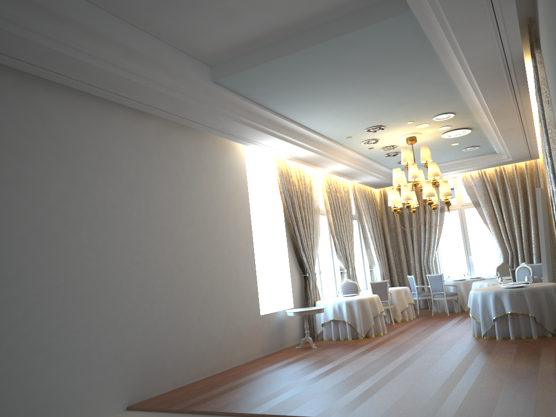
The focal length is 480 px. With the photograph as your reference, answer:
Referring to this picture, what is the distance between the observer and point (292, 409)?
17.4ft

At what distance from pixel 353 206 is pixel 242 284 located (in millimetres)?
7310

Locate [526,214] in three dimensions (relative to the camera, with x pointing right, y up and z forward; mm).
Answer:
(7331, -184, 14211)

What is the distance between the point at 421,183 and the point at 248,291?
14.5 ft

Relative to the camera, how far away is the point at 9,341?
507 cm

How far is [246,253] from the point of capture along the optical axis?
363 inches

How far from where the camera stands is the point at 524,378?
556 cm

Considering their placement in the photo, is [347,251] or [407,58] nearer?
[407,58]

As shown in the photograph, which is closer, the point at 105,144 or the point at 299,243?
the point at 105,144

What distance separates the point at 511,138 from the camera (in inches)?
440

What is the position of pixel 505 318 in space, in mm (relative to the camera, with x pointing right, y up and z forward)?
(3960, -1926, 8392)

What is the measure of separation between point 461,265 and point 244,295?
597 inches

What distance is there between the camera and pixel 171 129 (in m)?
7.90

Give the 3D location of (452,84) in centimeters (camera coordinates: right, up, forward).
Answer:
(290, 207, 803)

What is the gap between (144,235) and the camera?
22.9 ft

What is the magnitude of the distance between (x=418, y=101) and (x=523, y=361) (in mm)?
4644

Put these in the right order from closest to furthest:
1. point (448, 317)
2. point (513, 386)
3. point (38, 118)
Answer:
point (513, 386) < point (38, 118) < point (448, 317)

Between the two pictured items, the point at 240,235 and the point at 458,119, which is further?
the point at 458,119

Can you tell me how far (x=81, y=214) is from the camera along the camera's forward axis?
610 centimetres

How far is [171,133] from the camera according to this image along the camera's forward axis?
788cm

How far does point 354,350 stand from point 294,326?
6.42ft

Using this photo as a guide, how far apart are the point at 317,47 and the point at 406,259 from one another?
11014 mm

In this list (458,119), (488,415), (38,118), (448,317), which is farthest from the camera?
(448,317)
